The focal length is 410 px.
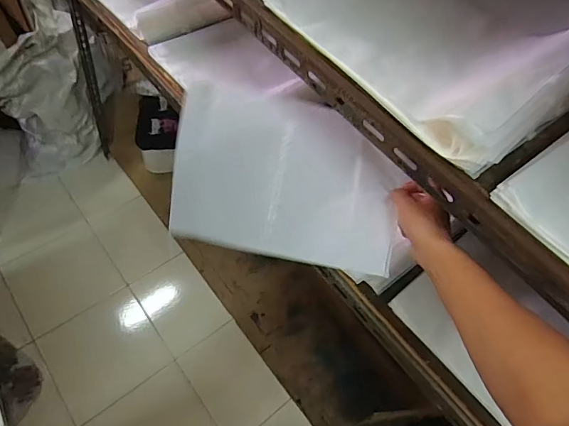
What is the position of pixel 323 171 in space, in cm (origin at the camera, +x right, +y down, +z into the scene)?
(5.7, -6.1, 59.5)

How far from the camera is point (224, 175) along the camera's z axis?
62.2 cm

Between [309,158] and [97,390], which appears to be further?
[97,390]

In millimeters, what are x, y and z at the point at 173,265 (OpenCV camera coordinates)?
(-399, 189, 1474)

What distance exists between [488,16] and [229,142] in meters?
0.410

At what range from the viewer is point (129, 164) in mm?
1687

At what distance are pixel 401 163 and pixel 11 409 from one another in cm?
119.1

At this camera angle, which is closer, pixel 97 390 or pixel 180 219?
pixel 180 219

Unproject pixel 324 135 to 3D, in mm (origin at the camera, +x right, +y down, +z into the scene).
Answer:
(59, -115, 602)

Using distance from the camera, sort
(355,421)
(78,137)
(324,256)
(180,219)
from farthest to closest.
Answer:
(78,137)
(355,421)
(180,219)
(324,256)

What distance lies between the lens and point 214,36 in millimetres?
1076

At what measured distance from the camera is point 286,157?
60.7 cm

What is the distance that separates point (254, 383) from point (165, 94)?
86.3cm

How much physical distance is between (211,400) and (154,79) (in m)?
0.900

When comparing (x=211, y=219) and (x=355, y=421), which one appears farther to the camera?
(x=355, y=421)

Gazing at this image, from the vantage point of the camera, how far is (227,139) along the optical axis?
0.620 m

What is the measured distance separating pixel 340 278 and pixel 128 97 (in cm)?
136.7

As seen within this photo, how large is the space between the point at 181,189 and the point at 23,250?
3.544 feet

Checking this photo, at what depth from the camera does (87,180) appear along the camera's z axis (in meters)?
1.593

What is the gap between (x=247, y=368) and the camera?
4.117 ft

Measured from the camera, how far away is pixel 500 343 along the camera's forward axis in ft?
1.242

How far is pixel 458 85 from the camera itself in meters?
0.447

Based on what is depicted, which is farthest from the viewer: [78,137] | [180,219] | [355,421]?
[78,137]
